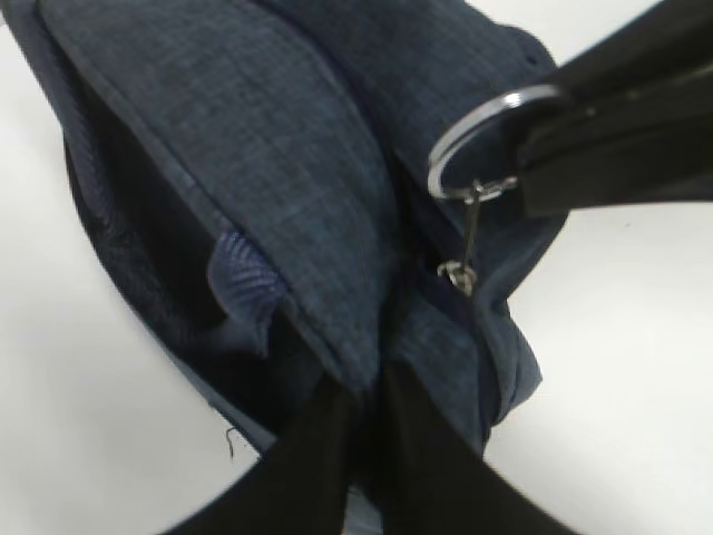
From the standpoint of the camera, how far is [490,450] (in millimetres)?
291

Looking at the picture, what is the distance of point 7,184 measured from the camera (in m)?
0.35

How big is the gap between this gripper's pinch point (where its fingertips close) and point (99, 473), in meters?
0.22

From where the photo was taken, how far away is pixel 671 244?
0.35 meters

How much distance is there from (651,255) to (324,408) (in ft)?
1.04

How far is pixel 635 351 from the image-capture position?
12.51 inches

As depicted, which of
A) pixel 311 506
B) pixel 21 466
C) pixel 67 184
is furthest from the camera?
pixel 67 184

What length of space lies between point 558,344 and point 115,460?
24.7cm

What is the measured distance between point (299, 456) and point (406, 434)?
1.7cm

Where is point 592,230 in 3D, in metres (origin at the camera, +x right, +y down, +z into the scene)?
(0.151, -0.012, 0.354)

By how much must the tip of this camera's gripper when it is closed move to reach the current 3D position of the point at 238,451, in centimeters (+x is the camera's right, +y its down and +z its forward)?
(-6.3, 6.9, 16.4)

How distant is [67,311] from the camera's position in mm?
315

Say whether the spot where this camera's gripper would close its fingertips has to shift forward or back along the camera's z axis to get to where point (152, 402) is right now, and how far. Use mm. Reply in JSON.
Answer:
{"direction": "forward", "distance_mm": 174}

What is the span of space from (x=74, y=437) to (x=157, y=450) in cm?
4.4

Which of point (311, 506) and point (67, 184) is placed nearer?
point (311, 506)

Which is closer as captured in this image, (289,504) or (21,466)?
(289,504)

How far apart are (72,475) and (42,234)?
0.14 m

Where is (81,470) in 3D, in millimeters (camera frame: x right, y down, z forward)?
(-138, 111, 277)

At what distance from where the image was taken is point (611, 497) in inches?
11.13

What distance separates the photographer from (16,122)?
0.38 m

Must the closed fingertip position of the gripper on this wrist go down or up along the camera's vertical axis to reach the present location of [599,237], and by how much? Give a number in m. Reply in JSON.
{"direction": "up", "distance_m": 0.043}

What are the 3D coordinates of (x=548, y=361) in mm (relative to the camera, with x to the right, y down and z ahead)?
(110, 64, 314)

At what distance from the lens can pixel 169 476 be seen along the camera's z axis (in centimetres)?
27.8

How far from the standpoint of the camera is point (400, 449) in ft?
0.28

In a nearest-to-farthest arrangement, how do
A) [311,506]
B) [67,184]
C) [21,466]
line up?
[311,506], [21,466], [67,184]

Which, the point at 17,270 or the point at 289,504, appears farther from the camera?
the point at 17,270

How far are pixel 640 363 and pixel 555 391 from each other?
53 millimetres
